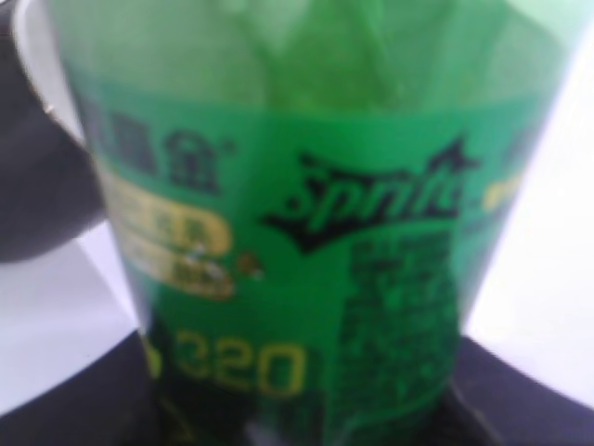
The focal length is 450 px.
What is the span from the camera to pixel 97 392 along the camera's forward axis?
6.8 cm

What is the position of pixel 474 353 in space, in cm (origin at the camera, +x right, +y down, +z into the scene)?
(3.0, 2.5, 7.8)

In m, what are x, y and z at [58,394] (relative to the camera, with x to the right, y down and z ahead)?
(-0.035, 0.028, 0.068)

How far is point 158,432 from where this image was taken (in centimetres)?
6.4

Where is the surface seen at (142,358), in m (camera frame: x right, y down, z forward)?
(-0.027, 0.026, 0.078)

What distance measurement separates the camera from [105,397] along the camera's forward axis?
0.07 metres

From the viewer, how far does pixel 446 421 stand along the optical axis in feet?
0.20

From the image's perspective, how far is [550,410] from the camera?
6.2 cm

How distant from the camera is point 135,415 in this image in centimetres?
6.1

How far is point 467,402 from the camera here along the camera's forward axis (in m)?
0.06

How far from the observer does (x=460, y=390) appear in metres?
0.07

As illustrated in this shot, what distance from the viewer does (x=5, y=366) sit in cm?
17.0
